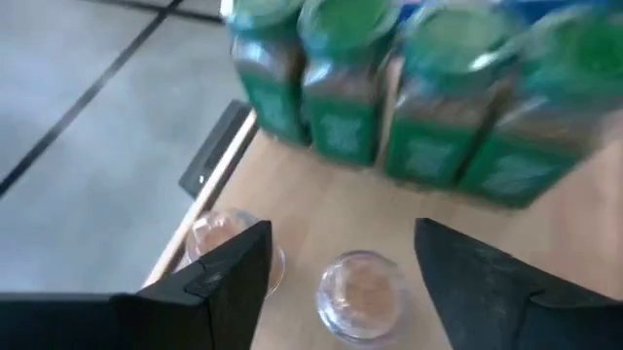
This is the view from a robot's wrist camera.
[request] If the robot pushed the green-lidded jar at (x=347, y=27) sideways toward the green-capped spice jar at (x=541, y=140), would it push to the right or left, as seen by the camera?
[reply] Right.
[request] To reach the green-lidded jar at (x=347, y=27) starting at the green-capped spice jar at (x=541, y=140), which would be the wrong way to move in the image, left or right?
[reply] Right.
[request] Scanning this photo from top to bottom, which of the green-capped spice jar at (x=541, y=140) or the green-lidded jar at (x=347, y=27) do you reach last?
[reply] The green-capped spice jar.
